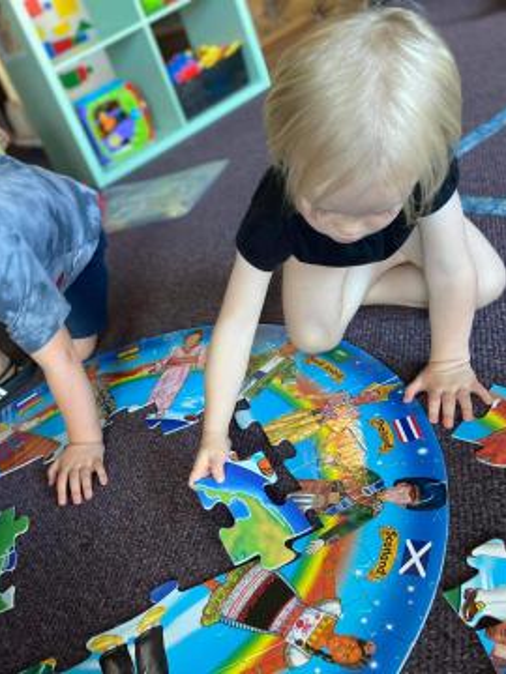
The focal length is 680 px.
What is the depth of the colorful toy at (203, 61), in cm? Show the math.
Endpoints: (170, 77), (237, 41)
Actual size: about 23.2 cm
Size in the image = sqrt((237 - 170)^2 + (77 - 41)^2) = 76 px
Depth = focal length * actual size / size in the image = 680 * 23.2 / 76 = 207.6 cm
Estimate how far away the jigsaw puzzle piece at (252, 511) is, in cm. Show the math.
Endpoints: (229, 460), (287, 563)
Actual size: about 12.6 cm
Size in the image = sqrt((287 - 229)^2 + (563 - 460)^2) = 118 px
Depth = focal length * actual size / size in the image = 680 * 12.6 / 118 = 72.6 cm
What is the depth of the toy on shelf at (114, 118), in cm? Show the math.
Endpoints: (101, 86), (133, 154)
Actual size: about 22.7 cm
Size in the image = sqrt((133 - 101)^2 + (154 - 86)^2) = 75 px
Depth = focal length * actual size / size in the image = 680 * 22.7 / 75 = 205.8 cm
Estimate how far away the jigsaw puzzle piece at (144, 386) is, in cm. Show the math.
Endpoints: (94, 375), (202, 375)
Actual size: about 16.0 cm
Size in the image = 202 - 94 = 108 px
Depth = focal length * actual size / size in the image = 680 * 16.0 / 108 = 100.7 cm
